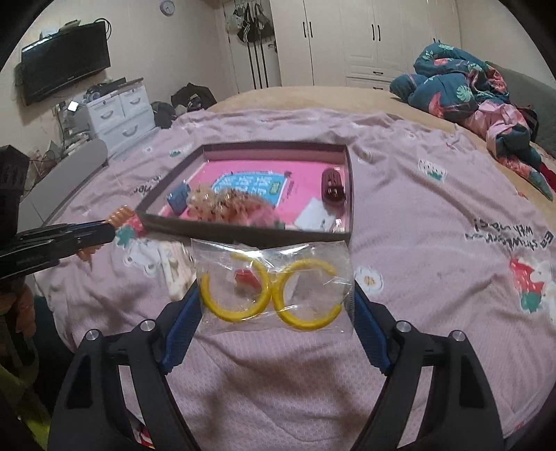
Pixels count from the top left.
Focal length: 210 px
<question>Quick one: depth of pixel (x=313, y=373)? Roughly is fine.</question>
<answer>133 millimetres</answer>
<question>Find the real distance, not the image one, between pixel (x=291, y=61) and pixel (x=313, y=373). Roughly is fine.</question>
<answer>2810 millimetres</answer>
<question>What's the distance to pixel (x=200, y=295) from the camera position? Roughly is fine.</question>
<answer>102 millimetres</answer>
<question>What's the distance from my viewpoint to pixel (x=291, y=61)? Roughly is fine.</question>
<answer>1978 millimetres</answer>
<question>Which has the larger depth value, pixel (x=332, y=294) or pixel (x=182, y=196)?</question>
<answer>pixel (x=182, y=196)</answer>
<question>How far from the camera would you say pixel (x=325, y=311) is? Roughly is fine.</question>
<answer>92 millimetres</answer>
